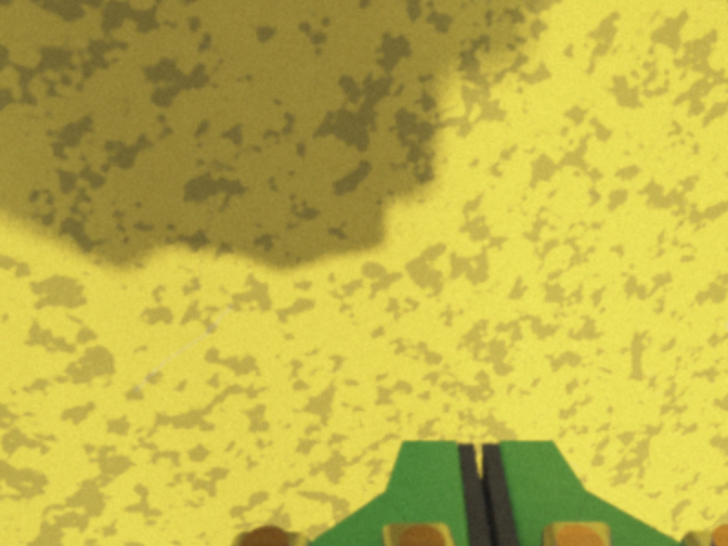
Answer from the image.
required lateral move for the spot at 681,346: right
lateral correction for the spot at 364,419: left
